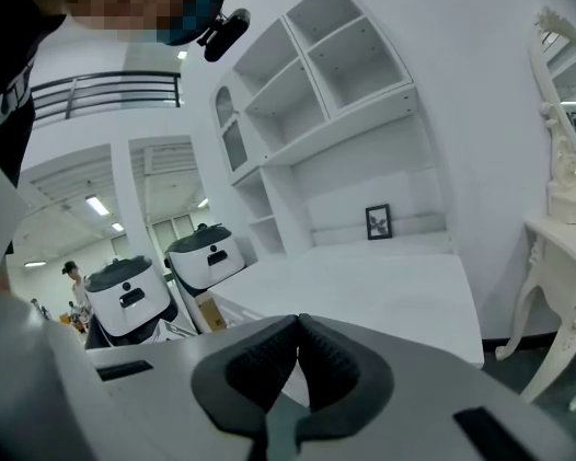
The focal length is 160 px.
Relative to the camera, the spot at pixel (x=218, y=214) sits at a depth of 1.858 m.
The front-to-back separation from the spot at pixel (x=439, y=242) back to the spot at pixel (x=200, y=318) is 0.681 m.
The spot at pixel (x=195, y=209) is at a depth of 4.882 m.
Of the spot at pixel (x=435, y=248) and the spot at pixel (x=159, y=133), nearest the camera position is the spot at pixel (x=435, y=248).
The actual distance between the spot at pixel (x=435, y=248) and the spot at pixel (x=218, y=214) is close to 1.942 m.
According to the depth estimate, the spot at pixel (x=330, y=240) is 0.937 m from the camera.
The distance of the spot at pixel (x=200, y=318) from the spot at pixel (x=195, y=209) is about 4.544 m.
